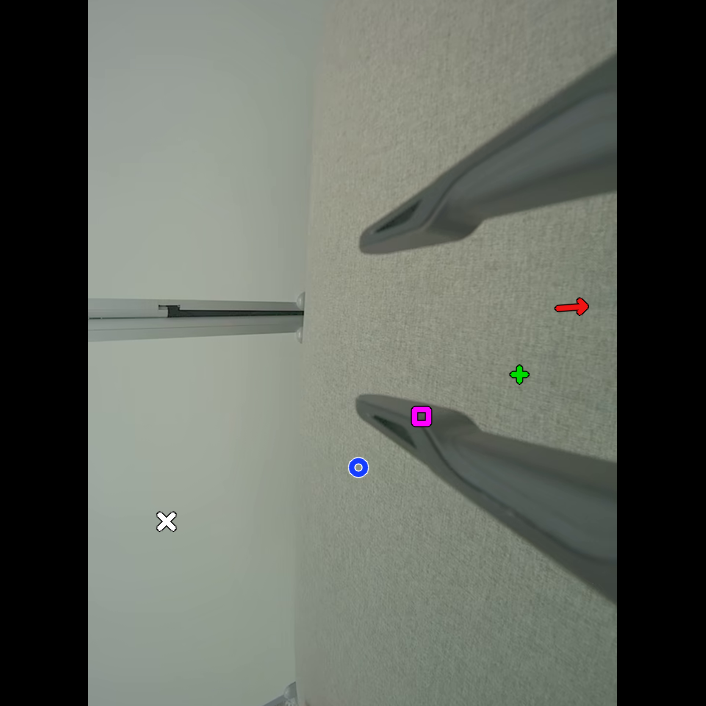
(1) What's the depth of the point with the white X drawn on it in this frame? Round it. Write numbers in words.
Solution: twenty-eight inches
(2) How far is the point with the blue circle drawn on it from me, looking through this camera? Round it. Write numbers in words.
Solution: thirteen inches
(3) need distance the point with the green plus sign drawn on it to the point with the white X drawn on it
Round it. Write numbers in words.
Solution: twenty-nine inches
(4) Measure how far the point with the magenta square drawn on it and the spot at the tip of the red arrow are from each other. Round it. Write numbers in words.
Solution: five inches
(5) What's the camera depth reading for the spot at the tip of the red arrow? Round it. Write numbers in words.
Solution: seven inches
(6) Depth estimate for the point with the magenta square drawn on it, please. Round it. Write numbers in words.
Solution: three inches
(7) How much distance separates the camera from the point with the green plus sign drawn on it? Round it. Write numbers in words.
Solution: eight inches
